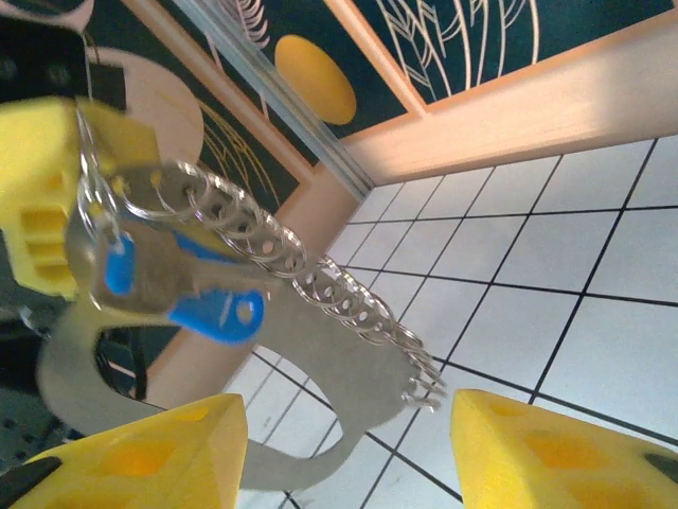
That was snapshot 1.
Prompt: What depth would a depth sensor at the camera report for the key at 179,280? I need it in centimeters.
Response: 11.3

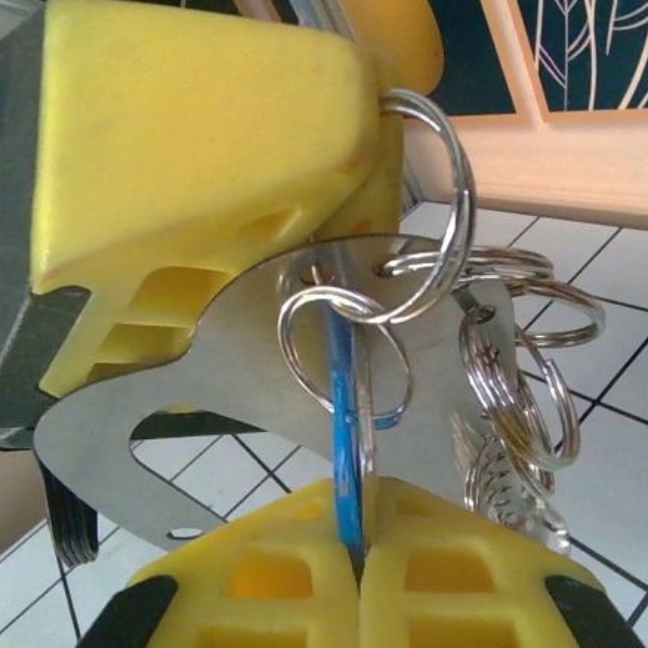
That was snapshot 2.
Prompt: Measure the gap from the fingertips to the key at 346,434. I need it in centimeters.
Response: 2.5

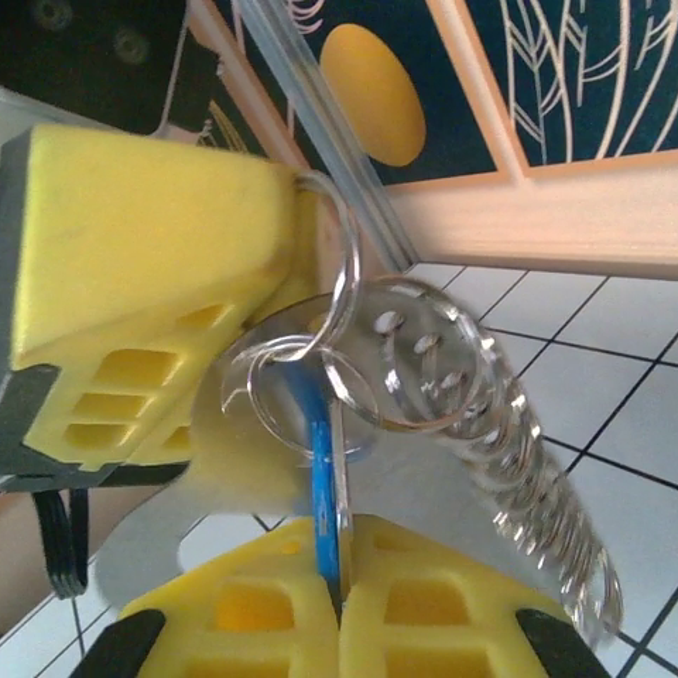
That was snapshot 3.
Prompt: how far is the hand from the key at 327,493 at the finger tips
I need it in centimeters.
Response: 2.2

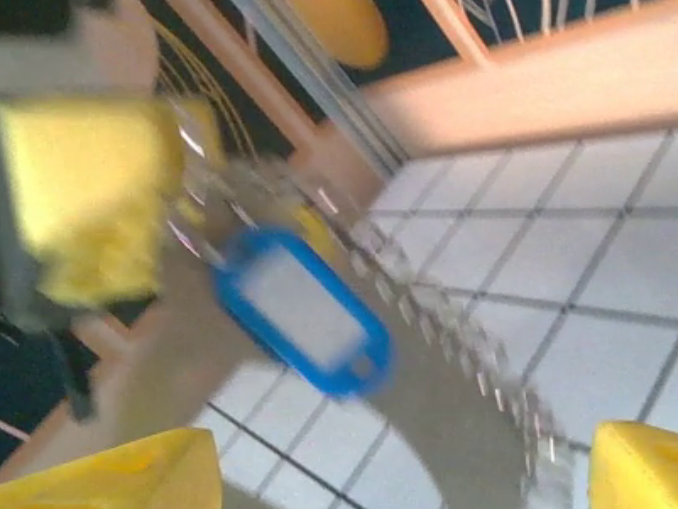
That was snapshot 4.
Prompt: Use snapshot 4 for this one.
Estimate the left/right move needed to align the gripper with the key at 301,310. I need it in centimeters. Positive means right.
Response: -2.0

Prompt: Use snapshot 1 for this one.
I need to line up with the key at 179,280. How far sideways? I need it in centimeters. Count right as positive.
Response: -4.5

